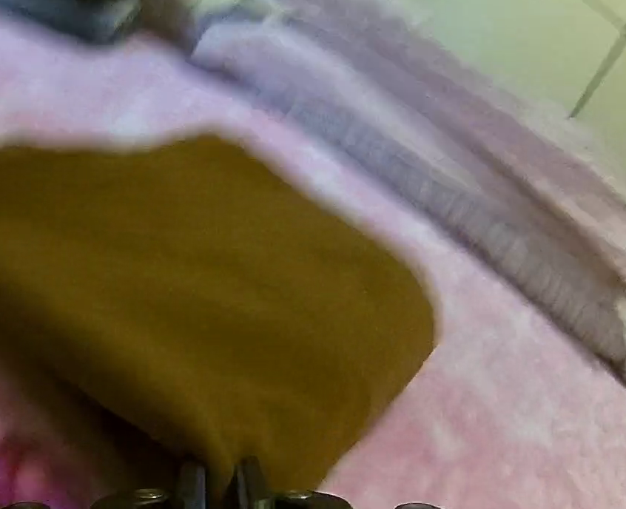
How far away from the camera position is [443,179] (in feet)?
2.424

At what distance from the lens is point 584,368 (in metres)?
0.703

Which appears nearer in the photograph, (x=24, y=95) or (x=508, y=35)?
(x=24, y=95)

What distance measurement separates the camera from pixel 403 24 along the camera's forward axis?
2.432ft

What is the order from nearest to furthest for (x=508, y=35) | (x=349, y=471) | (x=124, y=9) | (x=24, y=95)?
(x=349, y=471), (x=24, y=95), (x=124, y=9), (x=508, y=35)

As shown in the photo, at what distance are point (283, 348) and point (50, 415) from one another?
0.083 m

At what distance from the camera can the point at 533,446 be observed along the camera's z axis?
413 millimetres

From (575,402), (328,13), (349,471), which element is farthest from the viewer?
(328,13)

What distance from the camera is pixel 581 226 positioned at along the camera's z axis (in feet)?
2.262

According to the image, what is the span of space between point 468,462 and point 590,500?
0.564 feet

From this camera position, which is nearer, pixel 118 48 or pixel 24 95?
pixel 24 95

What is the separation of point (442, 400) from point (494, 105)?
0.478 m

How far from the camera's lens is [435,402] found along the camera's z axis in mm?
374

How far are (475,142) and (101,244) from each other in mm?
628

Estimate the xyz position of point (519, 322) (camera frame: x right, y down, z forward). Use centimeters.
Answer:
(26.3, 7.8, 66.4)

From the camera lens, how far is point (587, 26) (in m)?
1.904

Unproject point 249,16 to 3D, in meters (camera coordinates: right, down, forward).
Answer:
(-0.082, -0.364, 0.784)

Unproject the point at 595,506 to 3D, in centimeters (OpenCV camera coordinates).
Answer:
(25.3, 20.0, 39.6)

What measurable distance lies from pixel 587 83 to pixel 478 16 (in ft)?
1.642

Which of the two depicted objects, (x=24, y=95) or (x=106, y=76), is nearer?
(x=24, y=95)

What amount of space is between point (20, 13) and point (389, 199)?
548 mm

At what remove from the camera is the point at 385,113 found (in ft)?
2.454

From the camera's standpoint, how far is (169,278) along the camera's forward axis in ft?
0.637
